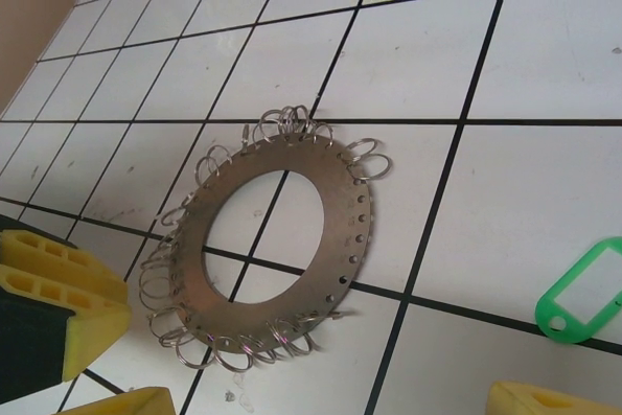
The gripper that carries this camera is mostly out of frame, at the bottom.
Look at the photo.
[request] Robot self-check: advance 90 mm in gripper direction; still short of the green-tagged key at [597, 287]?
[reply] No
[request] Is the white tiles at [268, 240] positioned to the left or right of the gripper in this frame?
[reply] left
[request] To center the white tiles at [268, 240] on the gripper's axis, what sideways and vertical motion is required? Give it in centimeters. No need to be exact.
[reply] left: 3 / down: 3
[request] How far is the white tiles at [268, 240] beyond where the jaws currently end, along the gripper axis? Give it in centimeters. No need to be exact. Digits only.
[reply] 15
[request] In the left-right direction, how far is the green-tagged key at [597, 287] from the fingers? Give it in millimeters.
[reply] right: 104
